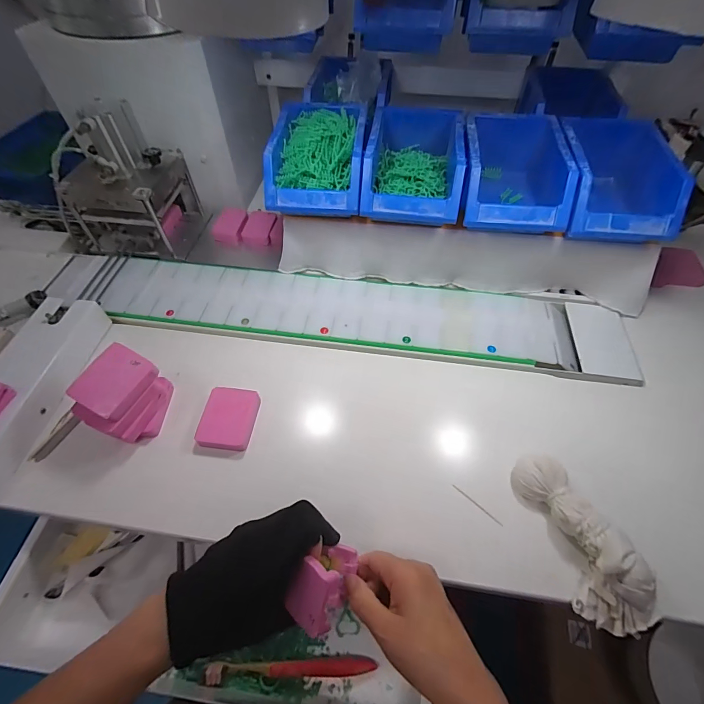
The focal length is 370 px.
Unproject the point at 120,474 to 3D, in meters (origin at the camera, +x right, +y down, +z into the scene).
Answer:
(-0.261, 0.138, 0.412)

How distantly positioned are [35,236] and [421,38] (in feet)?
2.447

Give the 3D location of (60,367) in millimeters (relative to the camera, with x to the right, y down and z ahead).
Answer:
(-362, 20, 455)

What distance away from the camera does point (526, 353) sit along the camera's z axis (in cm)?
49.1

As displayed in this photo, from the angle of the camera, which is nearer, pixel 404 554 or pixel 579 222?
pixel 579 222

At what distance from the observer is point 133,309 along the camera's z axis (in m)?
0.537

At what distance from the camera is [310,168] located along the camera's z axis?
1.574ft

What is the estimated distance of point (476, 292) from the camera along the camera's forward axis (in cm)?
55.3

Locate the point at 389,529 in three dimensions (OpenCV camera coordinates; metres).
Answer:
(0.078, 0.365, 0.752)

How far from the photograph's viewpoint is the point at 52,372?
446 millimetres

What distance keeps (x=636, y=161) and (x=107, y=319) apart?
0.766 m

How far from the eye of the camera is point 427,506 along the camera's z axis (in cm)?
76.4

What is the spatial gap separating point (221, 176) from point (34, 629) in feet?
2.243

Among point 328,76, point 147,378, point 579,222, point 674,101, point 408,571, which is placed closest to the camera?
point 408,571

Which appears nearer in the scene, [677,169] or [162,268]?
[677,169]

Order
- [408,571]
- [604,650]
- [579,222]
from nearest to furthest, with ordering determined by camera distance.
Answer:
[408,571]
[579,222]
[604,650]

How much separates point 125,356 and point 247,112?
0.507 meters

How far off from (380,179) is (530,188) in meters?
0.221

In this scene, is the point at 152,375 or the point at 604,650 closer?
the point at 152,375

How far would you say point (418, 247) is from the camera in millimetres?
527

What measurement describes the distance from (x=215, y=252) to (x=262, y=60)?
1.155 ft

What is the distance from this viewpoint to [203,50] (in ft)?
1.724

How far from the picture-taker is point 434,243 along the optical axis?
51.6 cm
